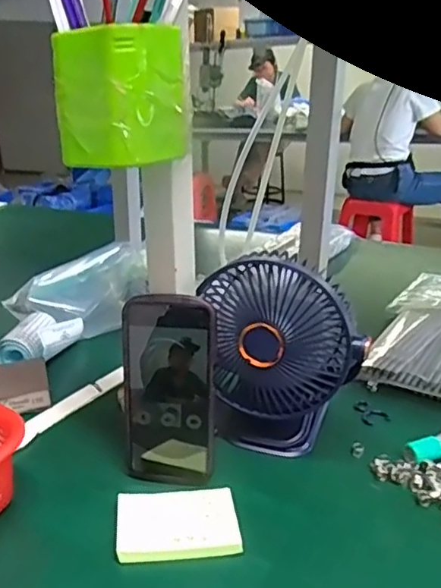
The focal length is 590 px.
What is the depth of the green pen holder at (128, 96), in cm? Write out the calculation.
Edges: (120, 23), (120, 168)
Actual size: about 9.7 cm
Size in pixels = 168 - 23 = 145 px
Distance from the camera = focal length * actual size / size in pixels = 590 * 9.7 / 145 = 39.5 cm
